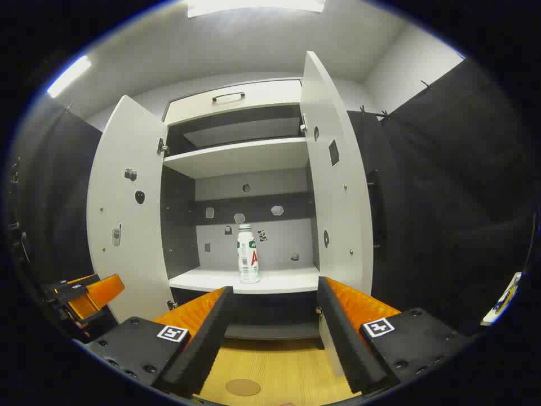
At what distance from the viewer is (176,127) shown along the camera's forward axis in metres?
0.564

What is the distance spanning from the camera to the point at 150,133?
0.436 meters

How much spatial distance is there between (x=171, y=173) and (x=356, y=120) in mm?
1235

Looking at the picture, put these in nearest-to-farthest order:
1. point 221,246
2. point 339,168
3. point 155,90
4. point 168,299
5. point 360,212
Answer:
point 360,212 < point 339,168 < point 168,299 < point 221,246 < point 155,90

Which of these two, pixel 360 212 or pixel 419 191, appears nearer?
pixel 360 212

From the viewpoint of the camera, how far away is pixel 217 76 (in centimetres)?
162.8

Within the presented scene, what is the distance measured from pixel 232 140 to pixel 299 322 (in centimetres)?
92.8

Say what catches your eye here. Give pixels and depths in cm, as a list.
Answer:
- cabinet [242, 170]: 75.8 cm

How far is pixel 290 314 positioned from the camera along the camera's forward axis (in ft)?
1.992

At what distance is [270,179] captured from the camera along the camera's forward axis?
854mm

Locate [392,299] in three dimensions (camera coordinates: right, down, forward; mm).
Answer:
(851, 754, 867)

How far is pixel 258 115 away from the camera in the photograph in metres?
0.580

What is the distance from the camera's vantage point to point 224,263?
0.808 meters

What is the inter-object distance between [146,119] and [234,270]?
739mm

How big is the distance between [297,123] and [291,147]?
21.1 centimetres

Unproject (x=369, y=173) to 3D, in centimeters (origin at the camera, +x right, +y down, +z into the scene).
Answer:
(63.5, -21.5, 102.4)

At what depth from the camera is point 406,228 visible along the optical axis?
0.927 m
